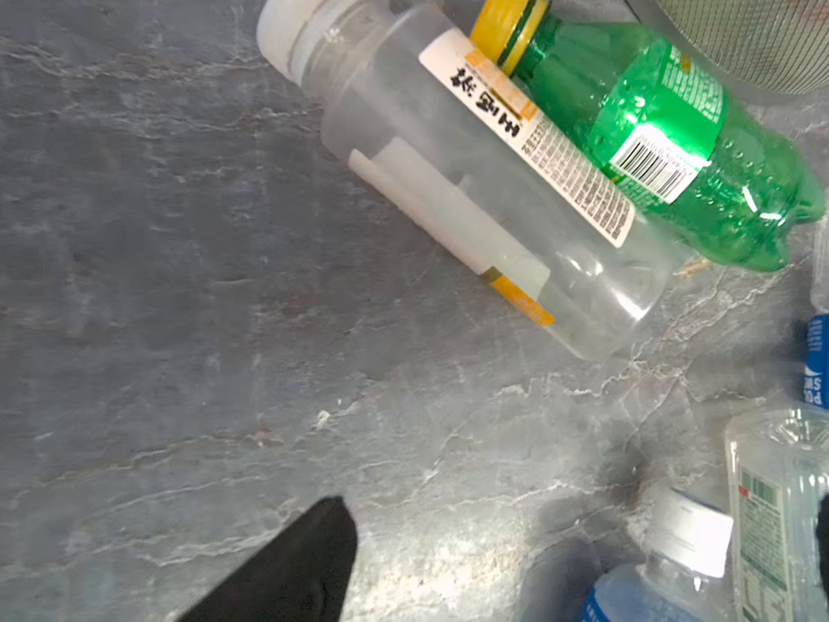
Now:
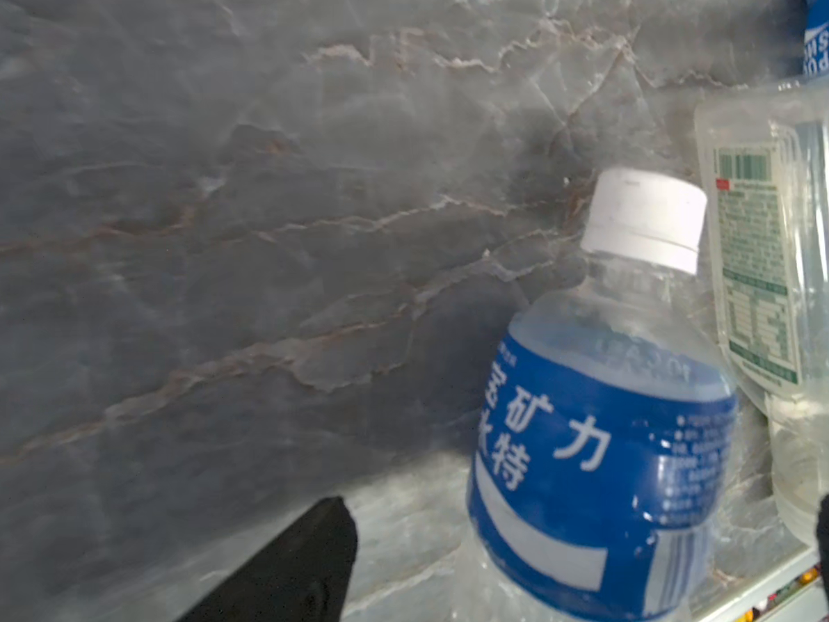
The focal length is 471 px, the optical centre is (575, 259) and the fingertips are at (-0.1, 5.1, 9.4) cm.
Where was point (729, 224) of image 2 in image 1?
[746, 521]
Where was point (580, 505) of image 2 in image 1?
out of view
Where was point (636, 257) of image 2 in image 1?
[682, 563]
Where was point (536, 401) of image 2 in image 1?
out of view
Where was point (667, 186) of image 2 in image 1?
[708, 515]
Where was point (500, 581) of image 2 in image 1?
out of view
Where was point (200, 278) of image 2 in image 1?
[411, 535]
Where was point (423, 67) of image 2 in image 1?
[557, 395]
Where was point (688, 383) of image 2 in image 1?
out of view
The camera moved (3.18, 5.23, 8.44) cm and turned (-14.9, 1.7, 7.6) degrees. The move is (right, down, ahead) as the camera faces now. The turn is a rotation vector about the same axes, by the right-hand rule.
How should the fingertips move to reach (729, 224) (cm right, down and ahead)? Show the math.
Same point in image 1: (746, 521)
Lens distortion: small, but non-square pixels can throw off triangulation
Estimated depth ≈ 15.2 cm
Right of the camera = (x − centre x) × depth / focal length = (729 − 575) × 15.2 / 471 = 5.0 cm
Down from the camera = (y − centre y) × depth / focal length = (224 − 259) × 15.2 / 471 = -1.1 cm
Offset = (right, down, depth) − fingertips = (5.0, -1.1, 15.2) − (-0.1, 5.1, 9.4) = (5.1, -6.2, 5.8) cm
Between the fingers? no
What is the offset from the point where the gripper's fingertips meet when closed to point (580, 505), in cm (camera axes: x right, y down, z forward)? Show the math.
Same point in image 1: out of view, so can't triangulate
Estimated depth ≈ 9.6 cm
Right of the camera ≈ 0.1 cm
Down from the camera ≈ 4.7 cm
Offset = (right, down, depth) − fingertips = (0.1, 4.7, 9.6) − (-0.1, 5.1, 9.4) = (0.2, -0.4, 0.2) cm
Between the fingers? yes
